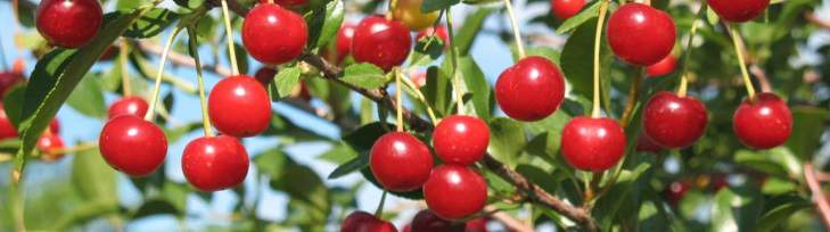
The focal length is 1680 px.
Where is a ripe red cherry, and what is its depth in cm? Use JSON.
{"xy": [531, 89], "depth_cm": 48.3}
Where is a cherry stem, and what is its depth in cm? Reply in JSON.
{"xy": [199, 81], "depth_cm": 49.3}
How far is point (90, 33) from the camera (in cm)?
48.2
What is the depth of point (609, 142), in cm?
49.6
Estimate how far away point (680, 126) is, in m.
0.517
